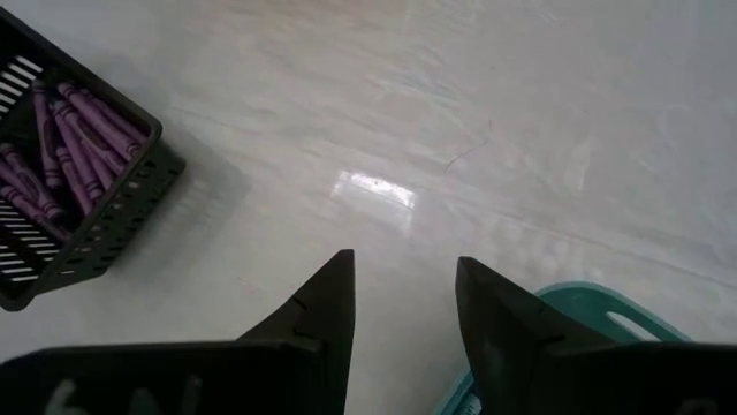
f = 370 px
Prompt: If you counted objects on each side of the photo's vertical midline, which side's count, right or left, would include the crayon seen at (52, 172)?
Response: left

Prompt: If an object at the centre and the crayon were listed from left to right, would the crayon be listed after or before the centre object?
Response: before

